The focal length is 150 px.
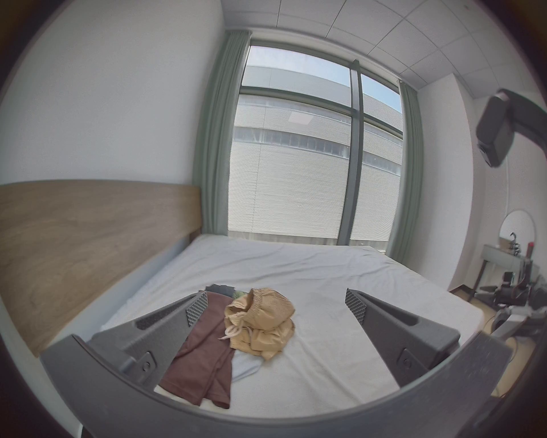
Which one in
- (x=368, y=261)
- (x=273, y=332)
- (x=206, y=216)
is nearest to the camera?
(x=273, y=332)

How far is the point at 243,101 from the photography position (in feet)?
4.50

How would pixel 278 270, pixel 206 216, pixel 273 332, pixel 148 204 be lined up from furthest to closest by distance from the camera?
pixel 206 216, pixel 278 270, pixel 148 204, pixel 273 332

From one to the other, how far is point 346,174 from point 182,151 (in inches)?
68.39

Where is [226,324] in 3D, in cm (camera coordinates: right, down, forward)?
(-15.3, 34.1, 40.5)

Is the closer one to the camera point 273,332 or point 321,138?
point 273,332

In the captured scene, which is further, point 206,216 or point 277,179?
point 277,179

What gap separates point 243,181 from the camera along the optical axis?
4.943ft

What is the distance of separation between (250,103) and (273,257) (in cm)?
162.2

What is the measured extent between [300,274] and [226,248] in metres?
0.61

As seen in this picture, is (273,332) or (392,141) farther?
(392,141)

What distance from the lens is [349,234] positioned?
161.0cm

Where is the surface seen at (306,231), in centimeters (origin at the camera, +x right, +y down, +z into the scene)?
(38.0, 13.6, 168.4)

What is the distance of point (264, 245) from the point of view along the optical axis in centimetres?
134.4

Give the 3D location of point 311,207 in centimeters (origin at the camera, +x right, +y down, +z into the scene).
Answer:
(43.2, -13.5, 164.7)

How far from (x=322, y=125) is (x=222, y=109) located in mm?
1126

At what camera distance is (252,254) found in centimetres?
111.3

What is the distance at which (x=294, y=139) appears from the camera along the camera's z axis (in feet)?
4.92

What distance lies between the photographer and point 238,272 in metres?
0.83

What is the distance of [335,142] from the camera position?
1.56 m

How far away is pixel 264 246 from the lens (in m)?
1.31

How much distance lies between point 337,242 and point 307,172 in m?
0.93

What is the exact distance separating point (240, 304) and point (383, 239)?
2.04m
